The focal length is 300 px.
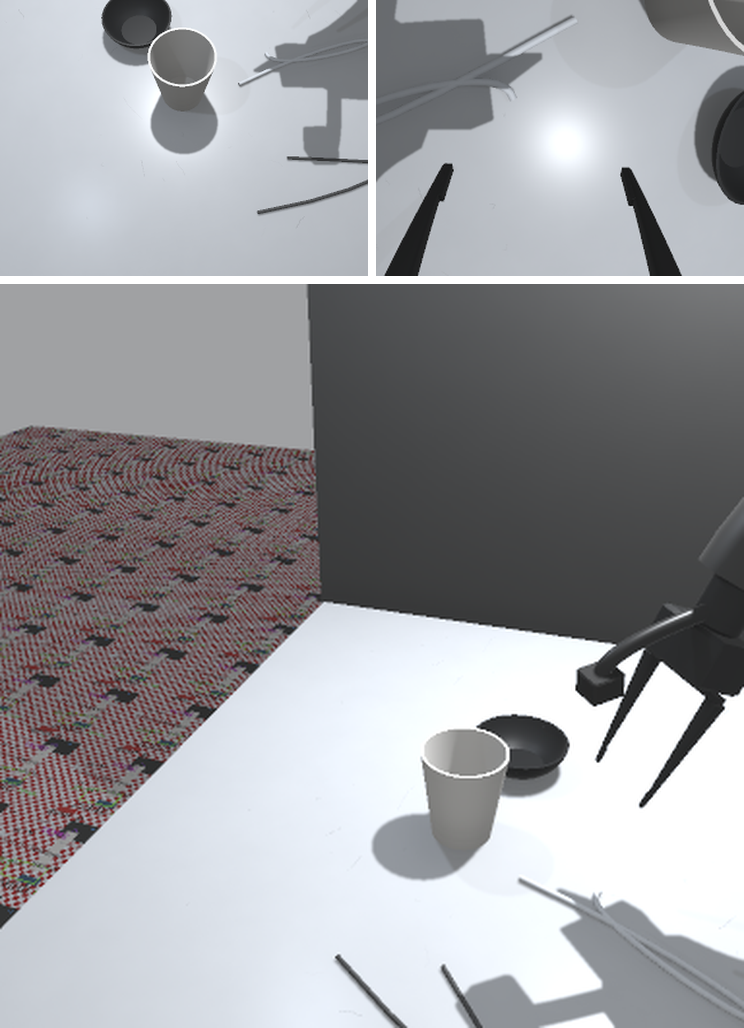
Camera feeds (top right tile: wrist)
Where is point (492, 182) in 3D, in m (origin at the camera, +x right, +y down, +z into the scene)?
(-0.054, 0.037, 0.242)

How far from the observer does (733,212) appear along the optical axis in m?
0.290

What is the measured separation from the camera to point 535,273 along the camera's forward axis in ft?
0.889

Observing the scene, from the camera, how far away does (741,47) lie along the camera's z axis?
136mm

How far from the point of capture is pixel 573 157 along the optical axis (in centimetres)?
24.6

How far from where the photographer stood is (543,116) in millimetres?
235

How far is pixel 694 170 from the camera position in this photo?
0.878 feet

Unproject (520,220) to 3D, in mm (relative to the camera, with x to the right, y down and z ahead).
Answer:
(-33, 72, 254)

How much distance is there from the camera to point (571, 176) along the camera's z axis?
250 mm

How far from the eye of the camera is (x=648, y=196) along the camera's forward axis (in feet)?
0.874

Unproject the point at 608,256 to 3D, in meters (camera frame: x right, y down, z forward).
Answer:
(0.047, 0.115, 0.277)

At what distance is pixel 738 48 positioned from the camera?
0.454 ft
